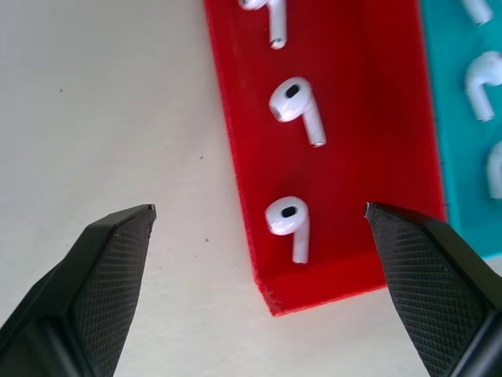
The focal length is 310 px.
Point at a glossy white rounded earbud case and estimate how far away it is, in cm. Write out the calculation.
Pixel: (485, 70)
Edges: (483, 53), (483, 121)
Apparent size = 121 - 53 = 68 px
Physical size ≈ 3.5 cm
Depth = focal length * physical size / apparent size = 310 * 3.5 / 68 = 16.0 cm
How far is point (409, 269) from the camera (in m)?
0.079
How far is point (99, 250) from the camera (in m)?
0.067
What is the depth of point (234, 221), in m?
0.164
